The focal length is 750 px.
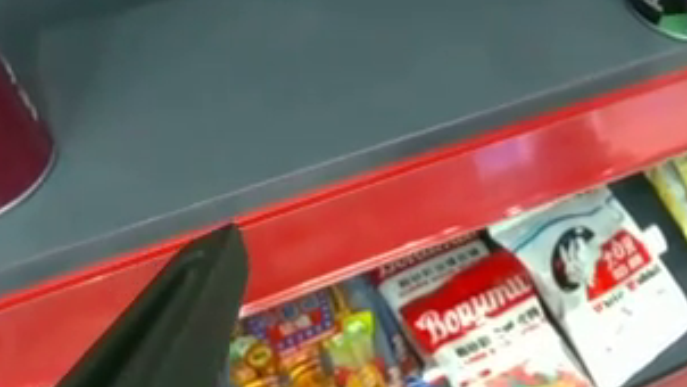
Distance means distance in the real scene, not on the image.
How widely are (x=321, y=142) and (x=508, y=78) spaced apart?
0.086 meters

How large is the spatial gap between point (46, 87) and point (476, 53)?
186mm

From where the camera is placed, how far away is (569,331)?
2.195 feet

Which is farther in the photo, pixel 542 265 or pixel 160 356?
pixel 542 265

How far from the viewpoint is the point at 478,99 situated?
1.052 feet

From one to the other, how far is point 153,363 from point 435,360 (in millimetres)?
583

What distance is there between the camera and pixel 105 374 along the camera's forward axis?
0.097 meters

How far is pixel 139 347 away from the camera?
4.02 inches

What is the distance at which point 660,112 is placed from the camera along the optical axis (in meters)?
0.327

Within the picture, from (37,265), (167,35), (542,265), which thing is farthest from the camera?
(542,265)

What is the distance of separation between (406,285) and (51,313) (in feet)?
1.508

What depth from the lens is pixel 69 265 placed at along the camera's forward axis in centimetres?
29.0

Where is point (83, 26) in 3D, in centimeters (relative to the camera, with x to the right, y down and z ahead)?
(-11.6, -7.5, 38.6)

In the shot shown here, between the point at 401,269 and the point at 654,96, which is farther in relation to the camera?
the point at 401,269

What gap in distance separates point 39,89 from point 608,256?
516 mm

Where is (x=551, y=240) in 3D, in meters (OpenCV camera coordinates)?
(0.201, 0.044, 0.701)

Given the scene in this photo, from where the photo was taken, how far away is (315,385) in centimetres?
65.2

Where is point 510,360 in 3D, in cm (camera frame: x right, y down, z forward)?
(15.1, 15.0, 65.1)

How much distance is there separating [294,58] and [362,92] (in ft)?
0.130

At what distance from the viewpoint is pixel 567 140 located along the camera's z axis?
0.318 m

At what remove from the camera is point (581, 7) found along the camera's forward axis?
0.357m

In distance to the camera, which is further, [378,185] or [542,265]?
[542,265]

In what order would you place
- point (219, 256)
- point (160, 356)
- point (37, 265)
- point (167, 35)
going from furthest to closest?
1. point (167, 35)
2. point (37, 265)
3. point (219, 256)
4. point (160, 356)
